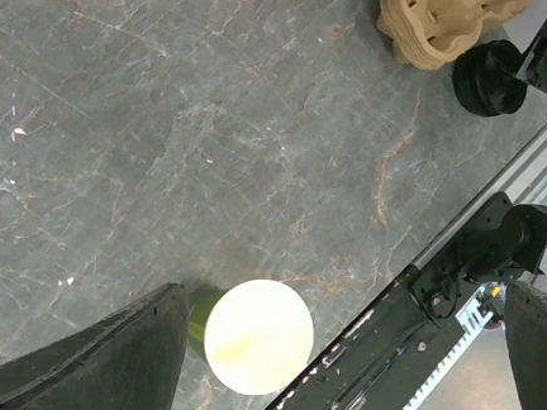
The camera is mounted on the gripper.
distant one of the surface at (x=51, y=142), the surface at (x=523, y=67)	the surface at (x=523, y=67)
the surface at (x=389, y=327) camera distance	24 inches
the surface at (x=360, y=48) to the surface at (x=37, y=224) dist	15 inches
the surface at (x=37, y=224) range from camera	19 inches
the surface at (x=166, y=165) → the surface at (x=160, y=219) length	2 inches
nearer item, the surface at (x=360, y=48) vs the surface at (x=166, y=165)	the surface at (x=166, y=165)
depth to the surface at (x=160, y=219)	20 inches
